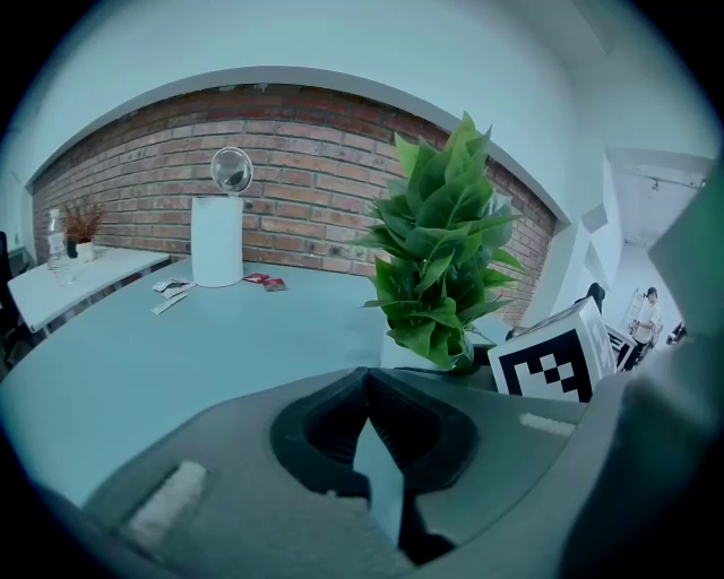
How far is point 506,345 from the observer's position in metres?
0.087

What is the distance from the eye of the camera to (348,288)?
51.9 cm

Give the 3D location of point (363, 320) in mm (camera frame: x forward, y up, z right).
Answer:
(368, -74, -1)

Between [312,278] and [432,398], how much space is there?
51.6 centimetres

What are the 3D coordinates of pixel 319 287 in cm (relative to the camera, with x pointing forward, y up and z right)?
(48.3, -0.3, -12.9)

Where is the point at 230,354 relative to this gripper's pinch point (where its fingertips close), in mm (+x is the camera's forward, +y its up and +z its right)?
(87, -44, -199)

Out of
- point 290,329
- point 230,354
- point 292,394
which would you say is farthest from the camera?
point 290,329

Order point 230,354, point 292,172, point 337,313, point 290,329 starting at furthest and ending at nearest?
point 292,172 > point 337,313 > point 290,329 > point 230,354

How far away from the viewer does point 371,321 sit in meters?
0.369

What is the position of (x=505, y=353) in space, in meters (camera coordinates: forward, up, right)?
(0.087, -0.043, 0.090)

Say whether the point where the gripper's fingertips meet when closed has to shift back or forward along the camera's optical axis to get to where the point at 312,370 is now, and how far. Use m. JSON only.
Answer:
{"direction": "forward", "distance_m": 0.108}

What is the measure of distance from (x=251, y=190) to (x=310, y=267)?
1.148 feet

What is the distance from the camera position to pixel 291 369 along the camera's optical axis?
0.210 meters

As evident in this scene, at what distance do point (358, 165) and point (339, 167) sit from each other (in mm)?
64

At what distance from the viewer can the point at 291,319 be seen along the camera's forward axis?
315 mm

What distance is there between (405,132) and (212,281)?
788 mm

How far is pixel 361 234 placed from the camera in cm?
61.7

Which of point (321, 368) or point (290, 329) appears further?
point (290, 329)

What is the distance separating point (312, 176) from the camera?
510 millimetres

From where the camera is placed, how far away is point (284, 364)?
213mm

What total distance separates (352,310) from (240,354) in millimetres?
249

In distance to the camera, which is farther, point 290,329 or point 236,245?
point 236,245

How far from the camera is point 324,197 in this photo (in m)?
0.543

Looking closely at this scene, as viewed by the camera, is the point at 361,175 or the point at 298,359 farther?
the point at 361,175

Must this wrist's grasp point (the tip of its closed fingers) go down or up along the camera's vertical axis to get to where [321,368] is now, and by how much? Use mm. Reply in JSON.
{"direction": "down", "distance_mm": 62}

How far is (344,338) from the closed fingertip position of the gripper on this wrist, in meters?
0.196

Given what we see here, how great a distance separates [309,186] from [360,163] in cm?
19.4
